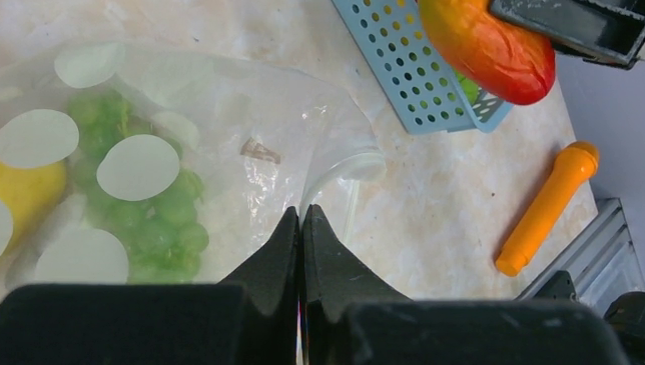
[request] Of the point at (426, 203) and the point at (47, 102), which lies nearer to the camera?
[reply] point at (47, 102)
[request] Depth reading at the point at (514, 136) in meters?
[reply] 0.549
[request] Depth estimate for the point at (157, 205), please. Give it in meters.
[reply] 0.233
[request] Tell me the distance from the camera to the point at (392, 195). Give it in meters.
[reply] 0.417
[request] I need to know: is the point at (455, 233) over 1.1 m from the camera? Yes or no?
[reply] No.
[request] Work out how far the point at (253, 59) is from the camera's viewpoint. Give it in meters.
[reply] 0.339
